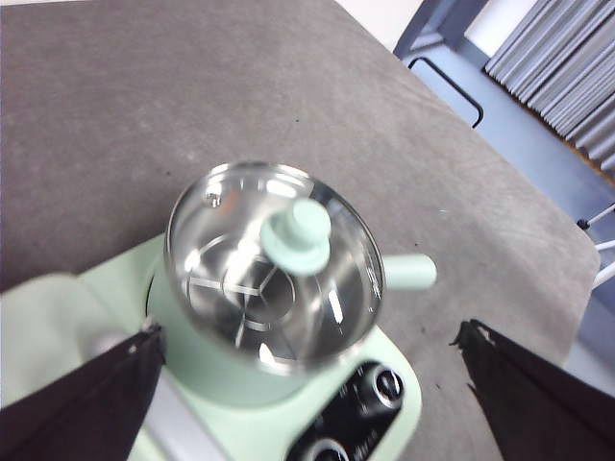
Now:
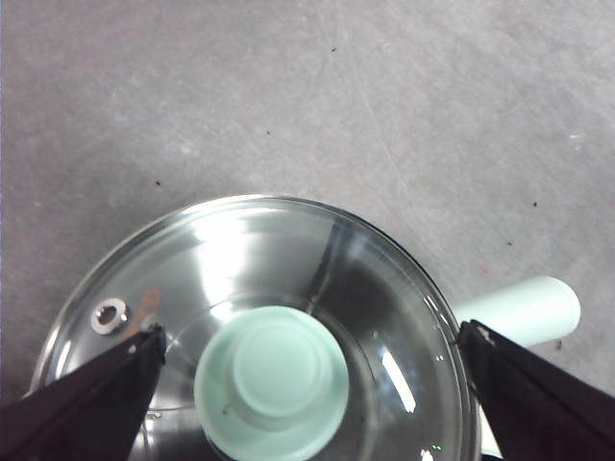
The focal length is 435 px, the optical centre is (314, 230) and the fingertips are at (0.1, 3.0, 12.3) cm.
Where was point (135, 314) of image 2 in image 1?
[223, 203]
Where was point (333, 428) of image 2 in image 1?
[325, 259]
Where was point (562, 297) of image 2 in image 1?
[428, 264]
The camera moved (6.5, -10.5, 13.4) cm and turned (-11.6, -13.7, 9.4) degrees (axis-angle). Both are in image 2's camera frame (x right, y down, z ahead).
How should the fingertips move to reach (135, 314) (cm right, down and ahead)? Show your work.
Match in image 1: (223, 203)
Lens distortion: small
With the camera's turn undone = (223, 203) rotated by (11.6, 13.7, -9.4) degrees = (317, 121)
Parallax in y = 121 - 314 = -193 px
Pixels from centre = 121 - 230 = -109 px
Depth = (focal length × move down - pixels from centre × move ahead) / parallax = (435 × (-10.5) - (-109) × 13.4) / (-193) = (-4567.5 - (-1460.6)) / (-193) = -3106.9 / (-193) = 16.1 cm
Right of the camera = (x - centre x) × depth / focal length = (135 - 314) × 16.1 / 435 = -6.6 cm
Down from the camera = (y - centre y) × depth / focal length = (314 - 230) × 16.1 / 435 = 3.1 cm
From the fingertips = (right, down, depth) - fingertips = (-6.6, 3.1, 16.1) - (0.1, 3.0, 12.3) = (-6.7, 0.1, 3.8) cm
Between the fingers? no
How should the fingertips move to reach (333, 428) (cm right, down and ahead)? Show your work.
Match in image 1: (325, 259)
Lens distortion: small
With the camera's turn undone = (325, 259) rotated by (11.6, 13.7, -9.4) degrees = (430, 159)
Parallax in y = 159 - 428 = -269 px
Pixels from centre = 159 - 230 = -71 px
Depth = (focal length × move down - pixels from centre × move ahead) / parallax = (435 × (-10.5) - (-71) × 13.4) / (-269) = (-4567.5 - (-951.4)) / (-269) = -3616.1 / (-269) = 13.4 cm
Right of the camera = (x - centre x) × depth / focal length = (333 - 314) × 13.4 / 435 = 0.6 cm
Down from the camera = (y - centre y) × depth / focal length = (428 - 230) × 13.4 / 435 = 6.1 cm
From the fingertips = (right, down, depth) - fingertips = (0.6, 6.1, 13.4) - (0.1, 3.0, 12.3) = (0.5, 3.1, 1.1) cm
Between the fingers? no
